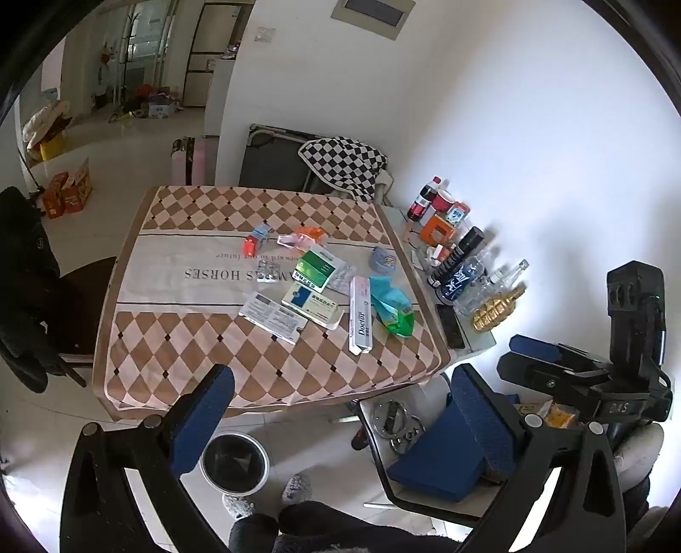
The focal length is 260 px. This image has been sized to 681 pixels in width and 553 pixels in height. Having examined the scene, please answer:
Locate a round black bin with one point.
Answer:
[234,463]

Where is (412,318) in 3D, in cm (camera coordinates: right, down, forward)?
(14.7, 6.1, 52.2)

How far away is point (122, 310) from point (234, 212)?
0.330 m

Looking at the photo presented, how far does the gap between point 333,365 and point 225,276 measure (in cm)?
25.6

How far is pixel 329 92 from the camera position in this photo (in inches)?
38.65

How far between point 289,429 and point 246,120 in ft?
4.808

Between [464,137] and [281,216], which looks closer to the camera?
[281,216]

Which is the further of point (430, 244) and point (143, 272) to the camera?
point (430, 244)

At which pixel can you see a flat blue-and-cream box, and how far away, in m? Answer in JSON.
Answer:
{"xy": [308, 299], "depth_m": 0.480}

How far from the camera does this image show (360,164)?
3.604 feet

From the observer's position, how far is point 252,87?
0.924 metres

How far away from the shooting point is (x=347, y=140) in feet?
3.569

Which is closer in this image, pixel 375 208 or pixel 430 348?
pixel 430 348

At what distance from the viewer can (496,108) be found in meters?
0.561

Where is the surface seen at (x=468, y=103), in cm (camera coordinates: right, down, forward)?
(44.5, -64.9, 65.8)

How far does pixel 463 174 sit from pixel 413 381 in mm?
678

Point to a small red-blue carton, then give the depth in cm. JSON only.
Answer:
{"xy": [255, 241], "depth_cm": 49.2}

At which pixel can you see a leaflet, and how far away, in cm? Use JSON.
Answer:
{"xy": [273, 317], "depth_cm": 43.6}

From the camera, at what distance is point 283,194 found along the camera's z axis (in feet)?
2.073

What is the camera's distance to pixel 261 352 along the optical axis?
1.299 ft

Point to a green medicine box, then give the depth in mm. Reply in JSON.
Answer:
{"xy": [317, 266], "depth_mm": 488}

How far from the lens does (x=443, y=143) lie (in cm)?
81.2

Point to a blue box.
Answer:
[446,454]
